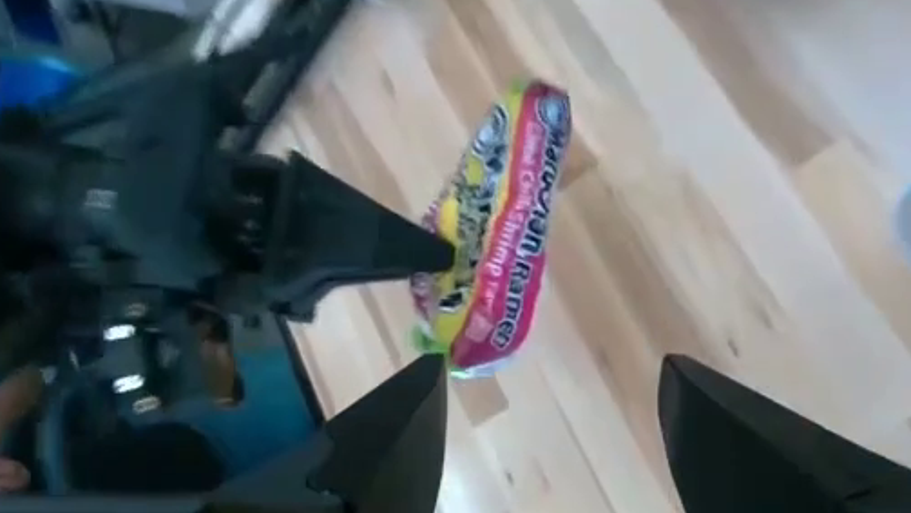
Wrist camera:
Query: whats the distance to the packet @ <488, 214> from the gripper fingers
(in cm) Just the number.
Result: 15.5
